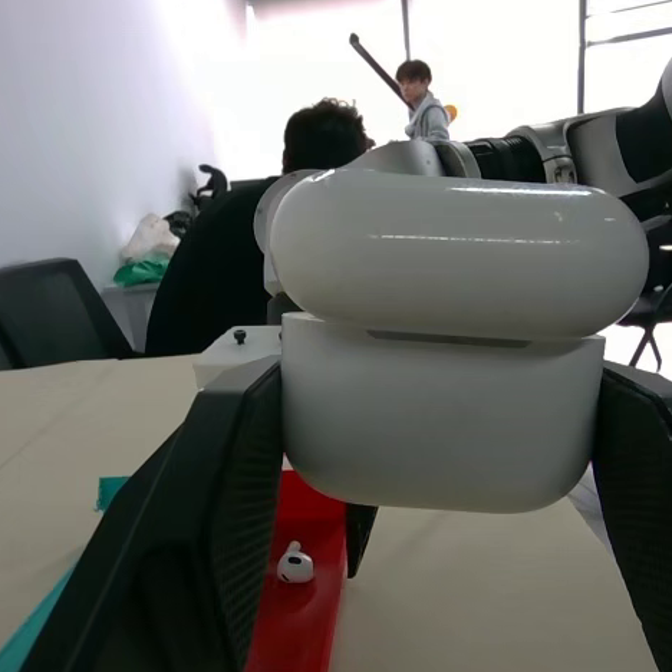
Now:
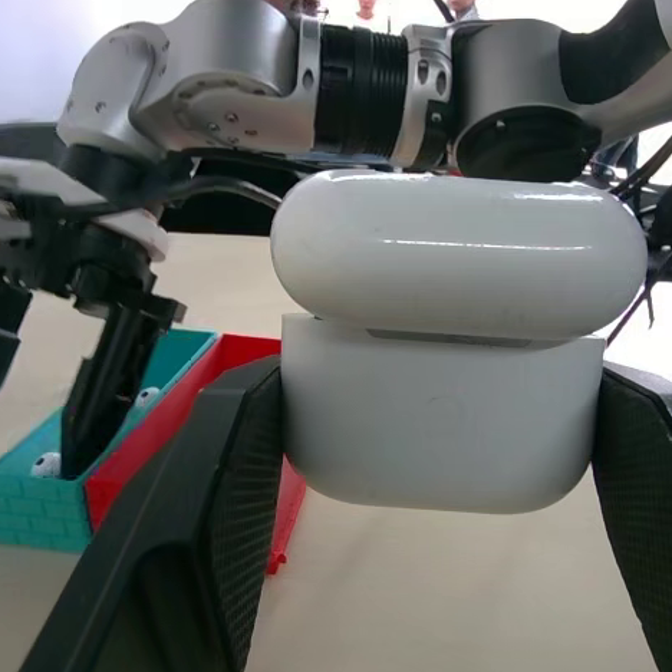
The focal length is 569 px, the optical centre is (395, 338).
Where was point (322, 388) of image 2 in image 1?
moved
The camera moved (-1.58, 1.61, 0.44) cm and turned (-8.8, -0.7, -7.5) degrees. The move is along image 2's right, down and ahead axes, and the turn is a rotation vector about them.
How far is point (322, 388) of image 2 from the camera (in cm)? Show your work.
Match in image 1: it moved, so can't triangulate
Estimated depth ≈ 8.6 cm
